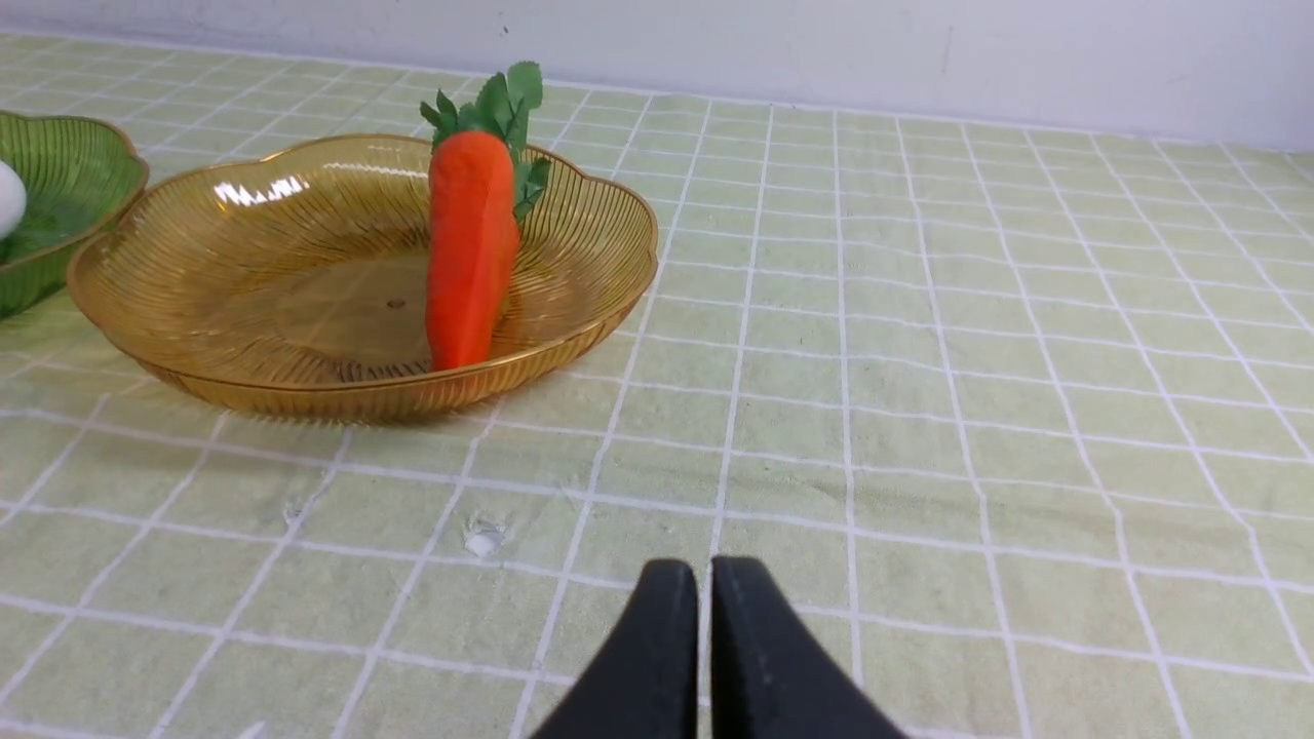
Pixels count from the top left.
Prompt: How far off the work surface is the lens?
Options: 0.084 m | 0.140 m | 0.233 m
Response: 0.233 m

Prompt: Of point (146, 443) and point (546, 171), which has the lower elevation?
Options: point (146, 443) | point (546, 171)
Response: point (146, 443)

